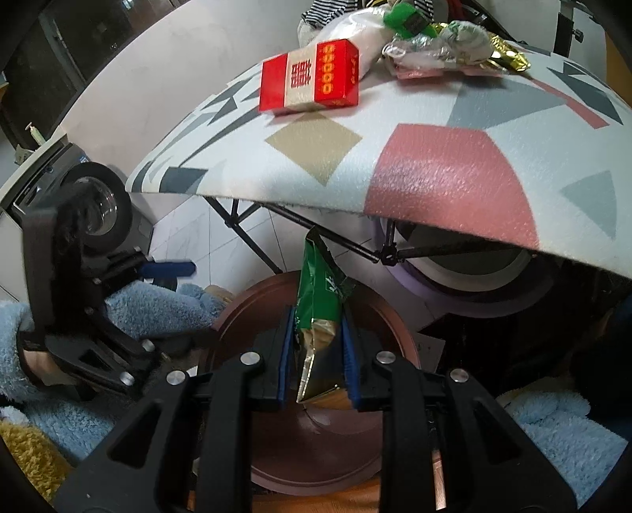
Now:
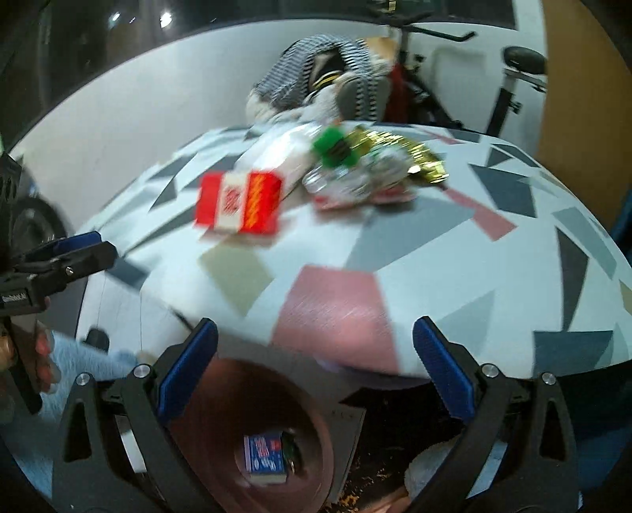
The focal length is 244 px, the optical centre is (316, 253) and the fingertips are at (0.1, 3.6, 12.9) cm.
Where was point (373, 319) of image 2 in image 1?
[495, 173]
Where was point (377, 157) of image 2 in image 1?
[458, 28]
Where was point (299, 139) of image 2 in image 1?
[367, 19]
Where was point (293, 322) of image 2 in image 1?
[393, 180]
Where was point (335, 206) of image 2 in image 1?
[421, 75]
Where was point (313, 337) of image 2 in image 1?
[419, 196]
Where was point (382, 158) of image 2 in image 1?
[464, 27]
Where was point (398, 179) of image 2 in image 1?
[483, 57]
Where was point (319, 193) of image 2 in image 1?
[401, 61]
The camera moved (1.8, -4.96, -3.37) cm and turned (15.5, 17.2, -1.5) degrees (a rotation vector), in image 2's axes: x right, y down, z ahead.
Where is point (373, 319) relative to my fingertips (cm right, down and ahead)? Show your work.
Match in image 1: (495, 173)
Lens distortion: too large to triangulate
Depth by eye ~ 14.8 cm
Right of the camera ~ 3.6 cm
Down from the camera ~ 4.2 cm
From the fingertips = (right, down, depth) - fingertips = (3.6, 4.2, 14.8) - (0.1, 3.6, 12.9) = (3.5, 0.6, 1.9) cm
Between the fingers? no
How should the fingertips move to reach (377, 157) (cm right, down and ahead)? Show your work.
Match in image 1: (458, 28)
Lens distortion: too large to triangulate
Depth by eye ~ 20.9 cm
Right of the camera ~ 5.6 cm
Down from the camera ~ -8.9 cm
From the fingertips = (right, down, depth) - fingertips = (5.6, -8.9, 20.9) - (0.1, 3.6, 12.9) = (5.5, -12.5, 8.0) cm
Between the fingers? no
